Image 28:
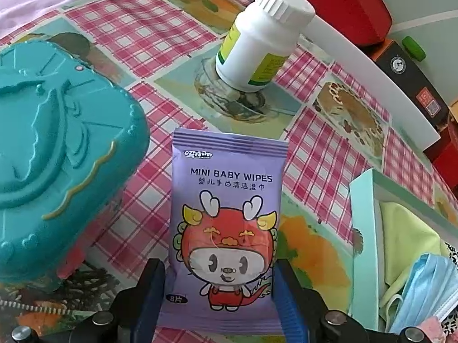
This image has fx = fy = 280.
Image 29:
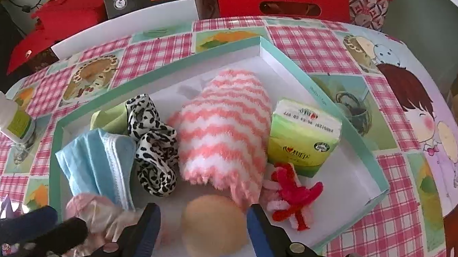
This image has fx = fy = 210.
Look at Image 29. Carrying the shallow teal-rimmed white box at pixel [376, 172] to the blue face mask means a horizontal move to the left in the frame.
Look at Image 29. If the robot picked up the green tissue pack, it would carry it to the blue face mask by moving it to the left in the frame.
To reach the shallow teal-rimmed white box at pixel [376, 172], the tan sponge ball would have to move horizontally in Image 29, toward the right.
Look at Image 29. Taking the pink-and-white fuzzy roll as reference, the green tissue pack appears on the right side in the photo.
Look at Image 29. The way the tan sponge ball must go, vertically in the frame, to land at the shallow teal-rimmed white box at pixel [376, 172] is up.
